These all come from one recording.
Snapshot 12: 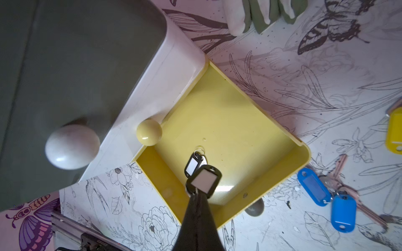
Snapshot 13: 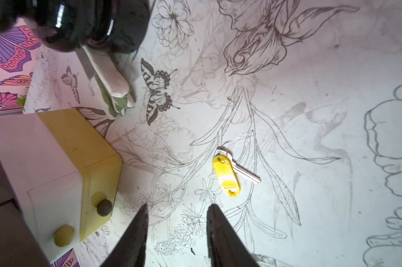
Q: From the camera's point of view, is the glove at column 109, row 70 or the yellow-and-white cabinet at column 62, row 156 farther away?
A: the yellow-and-white cabinet
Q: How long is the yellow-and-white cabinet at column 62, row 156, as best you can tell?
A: 26 centimeters
